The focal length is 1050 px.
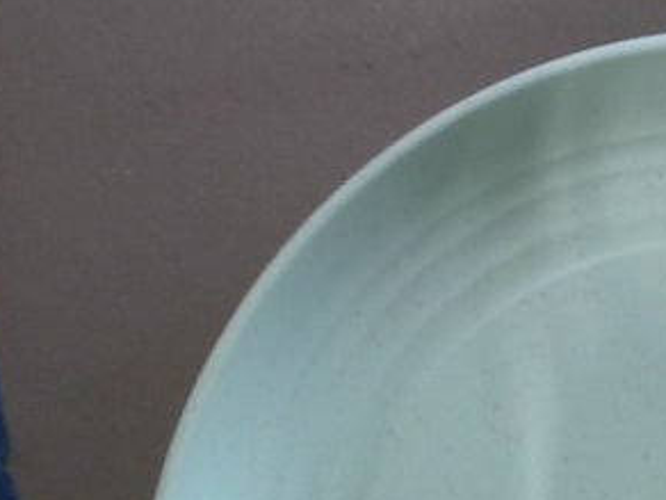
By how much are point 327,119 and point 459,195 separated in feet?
0.120

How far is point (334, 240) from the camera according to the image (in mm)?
198

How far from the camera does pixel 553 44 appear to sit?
8.95 inches

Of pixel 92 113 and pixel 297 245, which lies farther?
pixel 92 113

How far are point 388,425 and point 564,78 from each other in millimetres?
77

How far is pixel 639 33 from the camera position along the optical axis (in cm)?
22.7

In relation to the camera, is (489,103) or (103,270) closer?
(489,103)

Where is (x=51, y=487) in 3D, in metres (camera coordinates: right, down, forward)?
(-0.059, 0.050, 0.223)

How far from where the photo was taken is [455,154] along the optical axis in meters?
0.201

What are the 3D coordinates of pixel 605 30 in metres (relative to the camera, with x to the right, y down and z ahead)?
(0.059, -0.047, 0.227)

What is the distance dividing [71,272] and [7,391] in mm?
28

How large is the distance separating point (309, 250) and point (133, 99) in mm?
58

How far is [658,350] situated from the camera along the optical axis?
21.9 centimetres

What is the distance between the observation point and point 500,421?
218 mm

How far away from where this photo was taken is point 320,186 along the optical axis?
0.226 meters

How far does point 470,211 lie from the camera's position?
0.210 m

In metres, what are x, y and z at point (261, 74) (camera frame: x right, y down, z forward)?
(-0.015, -0.037, 0.227)

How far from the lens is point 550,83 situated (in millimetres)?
199
